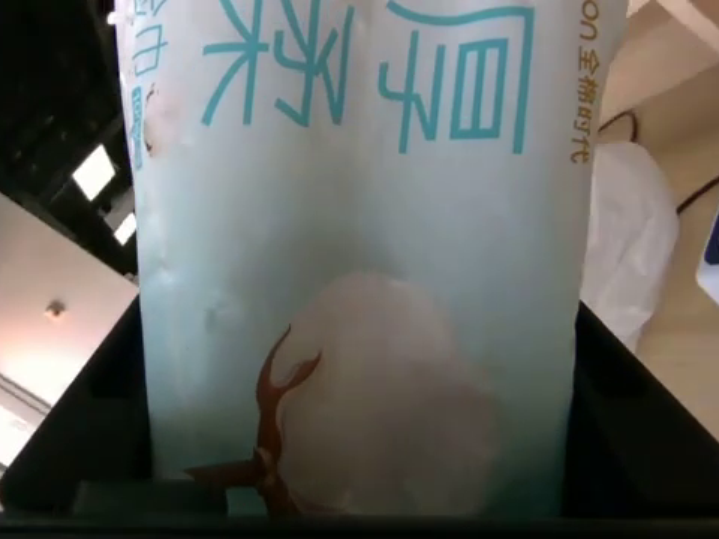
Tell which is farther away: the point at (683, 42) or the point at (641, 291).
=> It would be the point at (683, 42).
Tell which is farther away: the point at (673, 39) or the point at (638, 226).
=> It would be the point at (673, 39).
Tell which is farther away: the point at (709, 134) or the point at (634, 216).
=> It would be the point at (709, 134).
